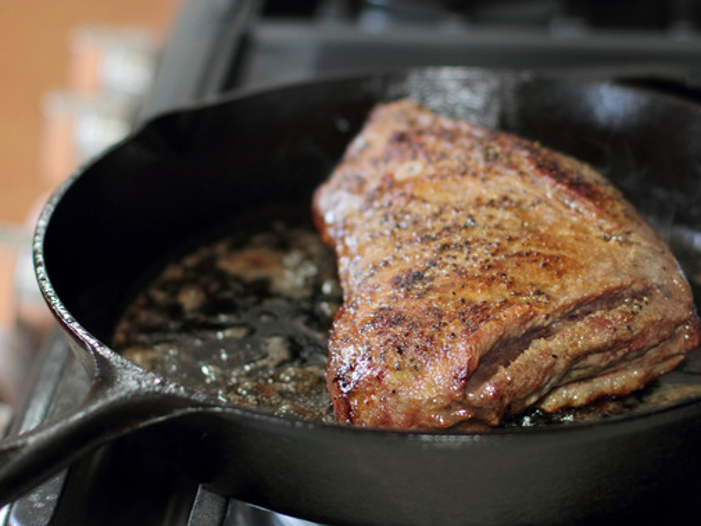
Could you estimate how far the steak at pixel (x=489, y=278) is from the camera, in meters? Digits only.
0.593

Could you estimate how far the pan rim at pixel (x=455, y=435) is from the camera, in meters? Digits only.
0.500

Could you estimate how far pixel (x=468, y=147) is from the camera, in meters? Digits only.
0.676

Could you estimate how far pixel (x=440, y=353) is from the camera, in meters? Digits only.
0.565

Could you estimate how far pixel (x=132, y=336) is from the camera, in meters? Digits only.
0.642

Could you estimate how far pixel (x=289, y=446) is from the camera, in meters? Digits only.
0.509

